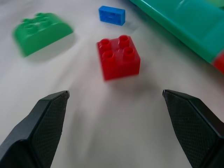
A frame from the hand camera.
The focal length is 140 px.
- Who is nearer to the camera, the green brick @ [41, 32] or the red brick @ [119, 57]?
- The red brick
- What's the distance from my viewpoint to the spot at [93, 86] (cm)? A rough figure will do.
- 12 cm
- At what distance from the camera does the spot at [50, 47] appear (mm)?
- 155 mm
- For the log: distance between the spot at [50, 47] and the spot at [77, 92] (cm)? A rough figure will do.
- 7 cm
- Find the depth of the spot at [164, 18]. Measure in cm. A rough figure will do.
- 12 cm
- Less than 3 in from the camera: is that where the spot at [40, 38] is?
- No
